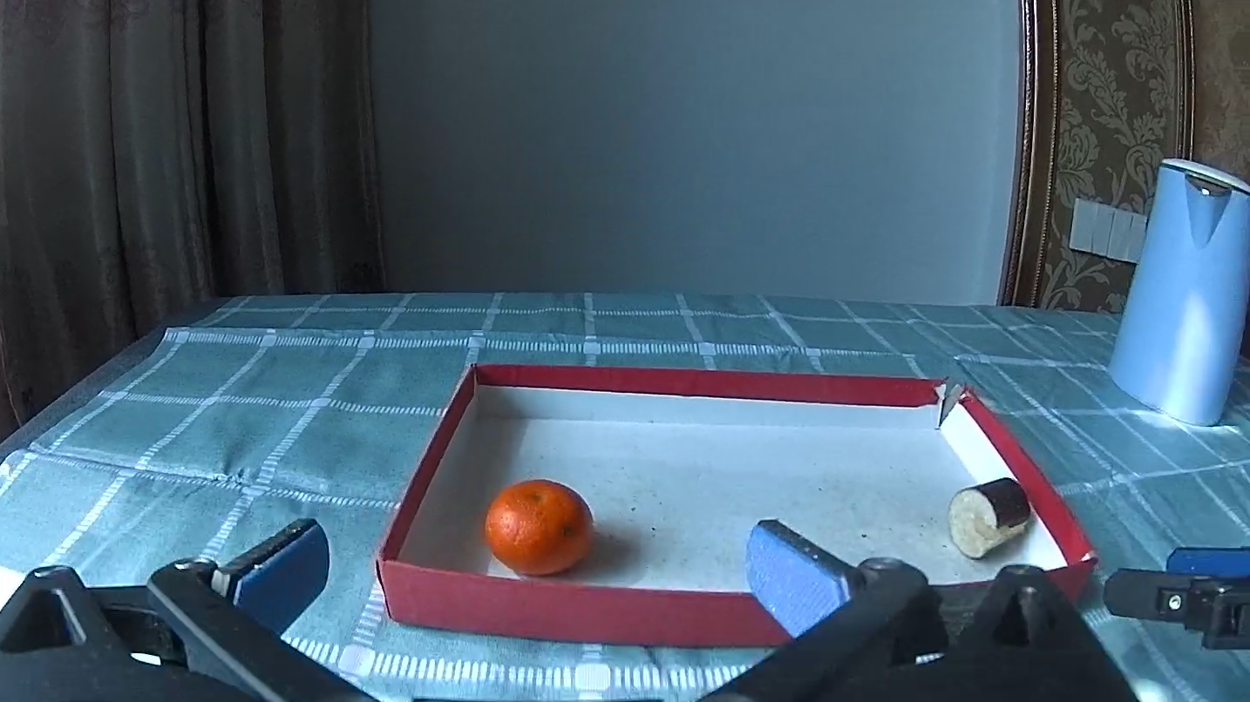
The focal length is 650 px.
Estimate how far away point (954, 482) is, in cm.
31.8
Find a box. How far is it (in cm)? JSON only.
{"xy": [674, 457], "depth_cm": 35.3}
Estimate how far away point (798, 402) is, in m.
0.381
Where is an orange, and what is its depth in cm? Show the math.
Location: (538, 528)
Edge pixels: (485, 527), (593, 527)
Apparent size = 593 - 485 = 108 px
Physical size ≈ 4.5 cm
Distance from the camera = focal length × physical size / apparent size = 650 × 4.5 / 108 = 27.1 cm
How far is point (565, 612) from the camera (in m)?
0.225
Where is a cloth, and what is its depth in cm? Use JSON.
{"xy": [267, 414], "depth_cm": 40.5}
